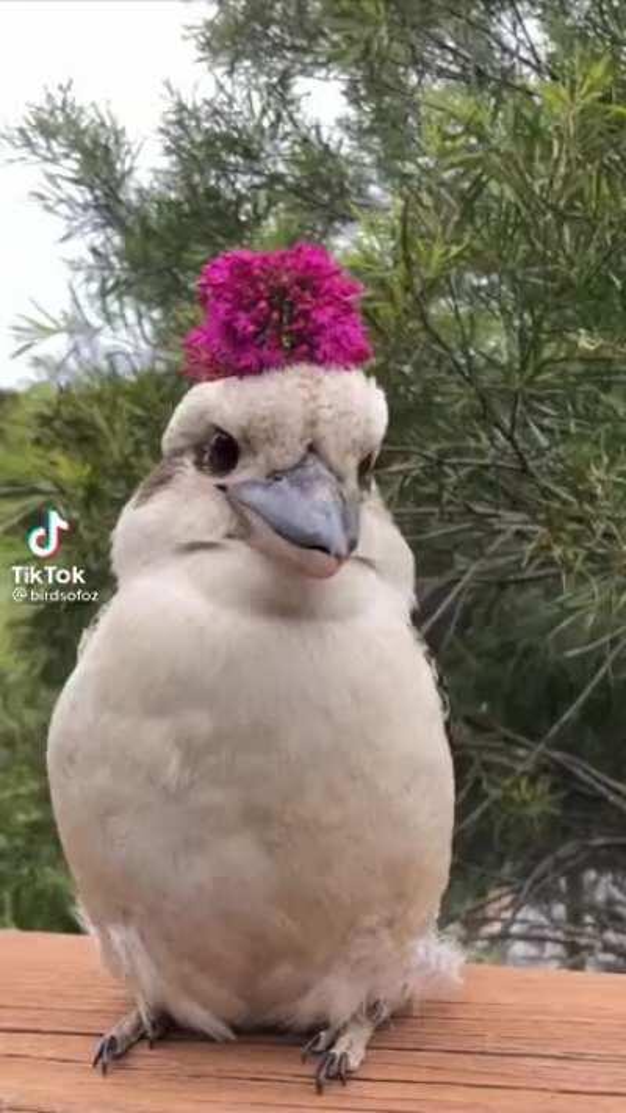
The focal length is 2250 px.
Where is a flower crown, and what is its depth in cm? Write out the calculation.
Location: (276, 315)
Opposite edges: (187, 335), (357, 302)
Size in pixels = √((357 − 187)² + (335 − 302)²) = 173 px
Physical size ≈ 6.0 cm
Distance from the camera = focal length × physical size ÷ size in pixels = 2250 × 6.0 ÷ 173 = 78.0 cm
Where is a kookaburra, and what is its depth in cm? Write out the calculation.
Location: (262, 695)
Opposite edges: (249, 1027), (268, 257)
Size in pixels = √((268 − 249)² + (1027 − 257)²) = 770 px
Physical size ≈ 27.1 cm
Distance from the camera = focal length × physical size ÷ size in pixels = 2250 × 27.1 ÷ 770 = 79.2 cm
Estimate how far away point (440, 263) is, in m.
1.010
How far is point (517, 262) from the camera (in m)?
1.050
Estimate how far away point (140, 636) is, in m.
0.787
